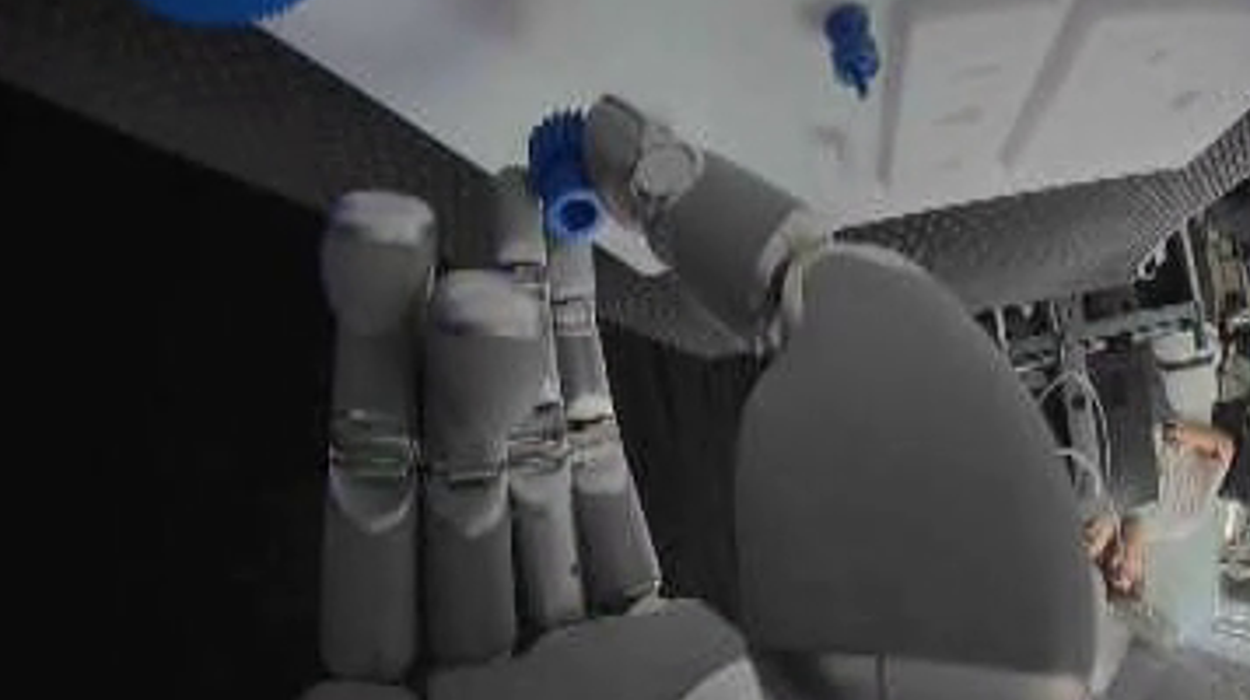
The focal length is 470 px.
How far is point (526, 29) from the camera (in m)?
0.12
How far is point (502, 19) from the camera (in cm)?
11.6
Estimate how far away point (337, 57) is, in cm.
11.4
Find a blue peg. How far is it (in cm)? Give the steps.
Position in the image: (849, 43)
Opposite edges: (842, 6), (865, 97)
Apparent span = √((865 - 842)² + (97 - 6)²) = 94 px
Physical span ≈ 2.3 cm
Depth = focal length · physical span / apparent span = 470 · 2.3 / 94 = 11.5 cm
